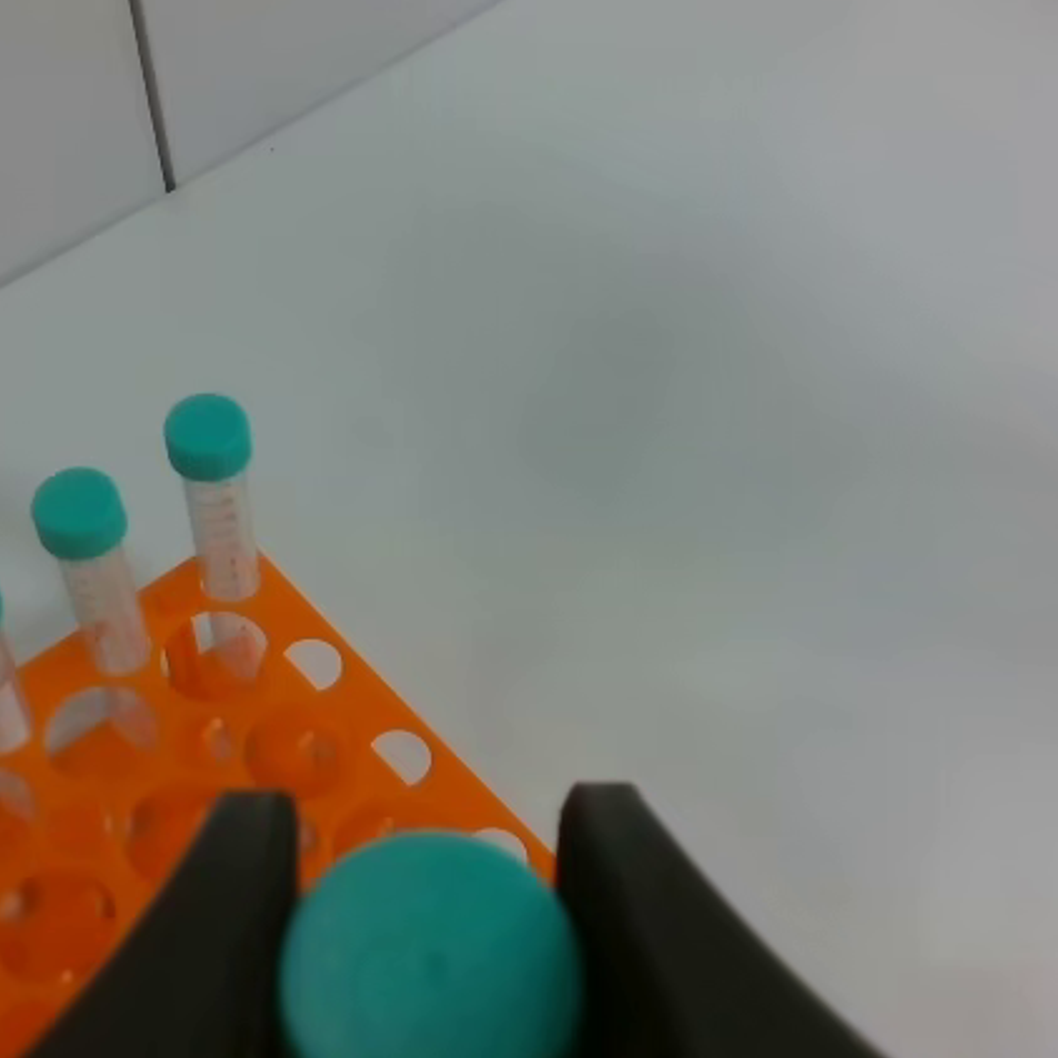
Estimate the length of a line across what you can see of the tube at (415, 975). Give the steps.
Physical span ≈ 2.0 cm
Endpoints: (279, 975), (580, 975)
Span in pixels = 580 - 279 = 301 px
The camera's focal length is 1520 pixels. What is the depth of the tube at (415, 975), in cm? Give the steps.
Depth = focal length × physical span / span in pixels = 1520 × 2.0 / 301 = 10.1 cm
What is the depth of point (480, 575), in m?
0.493
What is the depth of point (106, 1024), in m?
0.085
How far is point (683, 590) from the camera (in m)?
0.489
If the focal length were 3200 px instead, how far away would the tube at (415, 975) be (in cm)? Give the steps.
Depth = focal length × physical span / span in pixels = 3200 × 2.0 / 301 = 21.3 cm
